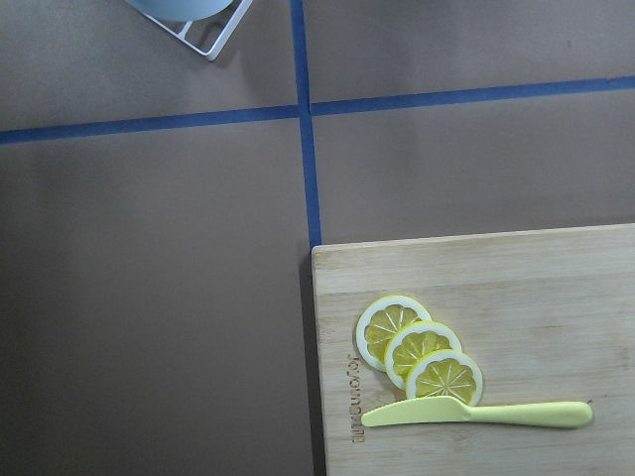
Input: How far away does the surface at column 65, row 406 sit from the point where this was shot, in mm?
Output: 375 mm.
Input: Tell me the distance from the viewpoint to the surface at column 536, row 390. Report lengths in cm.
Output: 35.3 cm.
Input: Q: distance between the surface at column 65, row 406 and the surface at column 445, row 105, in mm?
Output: 388 mm.
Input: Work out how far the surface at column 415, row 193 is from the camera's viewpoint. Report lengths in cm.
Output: 36.2 cm.
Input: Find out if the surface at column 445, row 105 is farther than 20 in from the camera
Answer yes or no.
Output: No.
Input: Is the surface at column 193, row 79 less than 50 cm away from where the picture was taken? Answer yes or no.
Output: Yes.
